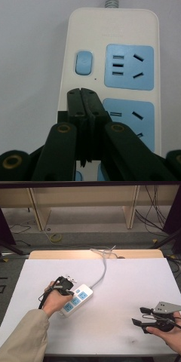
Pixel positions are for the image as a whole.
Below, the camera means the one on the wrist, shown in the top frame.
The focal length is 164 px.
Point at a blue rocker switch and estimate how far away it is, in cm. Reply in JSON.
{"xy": [84, 63], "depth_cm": 12.4}
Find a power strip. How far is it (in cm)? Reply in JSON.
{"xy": [129, 48], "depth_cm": 12.4}
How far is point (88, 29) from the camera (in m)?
0.133
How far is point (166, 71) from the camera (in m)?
0.147
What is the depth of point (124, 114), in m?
0.114
